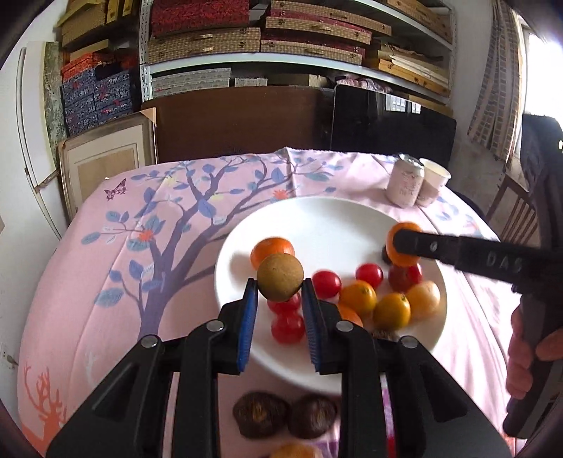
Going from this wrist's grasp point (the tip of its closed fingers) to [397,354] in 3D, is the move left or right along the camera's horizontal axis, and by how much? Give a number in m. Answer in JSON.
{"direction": "right", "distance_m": 0.045}

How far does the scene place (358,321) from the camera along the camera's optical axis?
151 mm

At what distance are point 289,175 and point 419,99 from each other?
1.203m

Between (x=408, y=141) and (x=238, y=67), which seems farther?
(x=408, y=141)

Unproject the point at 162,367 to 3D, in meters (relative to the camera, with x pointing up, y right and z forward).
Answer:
(-0.050, -0.043, 0.060)

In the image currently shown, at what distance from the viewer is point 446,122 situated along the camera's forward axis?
94.9 centimetres

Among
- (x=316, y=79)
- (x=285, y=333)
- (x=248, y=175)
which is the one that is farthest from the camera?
(x=316, y=79)

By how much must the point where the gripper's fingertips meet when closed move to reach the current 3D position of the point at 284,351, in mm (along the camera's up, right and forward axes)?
(-64, 5, 30)

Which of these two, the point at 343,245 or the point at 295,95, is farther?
the point at 295,95

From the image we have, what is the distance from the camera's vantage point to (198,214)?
1.029 ft

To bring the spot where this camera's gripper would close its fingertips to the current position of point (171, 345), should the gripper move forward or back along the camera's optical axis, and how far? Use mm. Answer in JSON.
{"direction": "back", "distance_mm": 60}

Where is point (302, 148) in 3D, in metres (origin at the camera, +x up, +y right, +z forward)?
(0.430, 0.121, 1.049)

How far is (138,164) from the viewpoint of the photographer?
837 mm

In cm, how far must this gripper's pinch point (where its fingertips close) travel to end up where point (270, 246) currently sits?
8.5

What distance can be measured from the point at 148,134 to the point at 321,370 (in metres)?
1.079

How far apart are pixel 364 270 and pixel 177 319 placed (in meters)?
0.199

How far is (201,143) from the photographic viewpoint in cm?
93.5

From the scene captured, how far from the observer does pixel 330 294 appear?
197 millimetres

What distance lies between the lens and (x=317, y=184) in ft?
1.306

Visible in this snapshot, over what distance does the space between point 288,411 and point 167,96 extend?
1.143 meters

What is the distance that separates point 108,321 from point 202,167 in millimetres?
351

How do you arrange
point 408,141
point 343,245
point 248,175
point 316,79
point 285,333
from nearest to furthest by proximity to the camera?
point 285,333 < point 343,245 < point 248,175 < point 316,79 < point 408,141

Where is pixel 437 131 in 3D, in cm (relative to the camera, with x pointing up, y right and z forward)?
(63.5, 100.4, 99.1)

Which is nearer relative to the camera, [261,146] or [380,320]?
[380,320]

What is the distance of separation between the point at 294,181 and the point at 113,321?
35.9cm

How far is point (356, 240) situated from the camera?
0.282m

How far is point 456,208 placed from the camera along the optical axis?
369 mm
